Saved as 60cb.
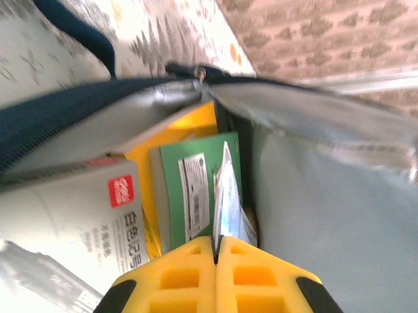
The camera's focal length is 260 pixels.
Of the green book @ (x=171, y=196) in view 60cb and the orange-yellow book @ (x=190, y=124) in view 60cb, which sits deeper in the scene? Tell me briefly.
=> The orange-yellow book lies farther out.
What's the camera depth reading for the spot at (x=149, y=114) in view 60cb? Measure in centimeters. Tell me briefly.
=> 21.8 cm from the camera.
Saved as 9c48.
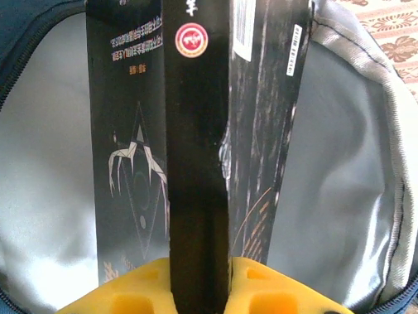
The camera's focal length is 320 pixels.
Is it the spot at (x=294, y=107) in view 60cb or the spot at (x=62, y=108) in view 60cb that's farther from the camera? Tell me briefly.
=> It would be the spot at (x=294, y=107) in view 60cb.
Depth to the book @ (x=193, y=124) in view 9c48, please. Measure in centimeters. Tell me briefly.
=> The book @ (x=193, y=124) in view 9c48 sits about 6.4 cm away.
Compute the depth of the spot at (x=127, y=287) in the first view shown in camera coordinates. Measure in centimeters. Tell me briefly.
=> Looks like 6.0 cm.
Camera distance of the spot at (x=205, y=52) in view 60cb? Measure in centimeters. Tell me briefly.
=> Roughly 41.0 cm.
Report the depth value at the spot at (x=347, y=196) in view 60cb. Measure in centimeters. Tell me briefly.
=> 19.1 cm from the camera.
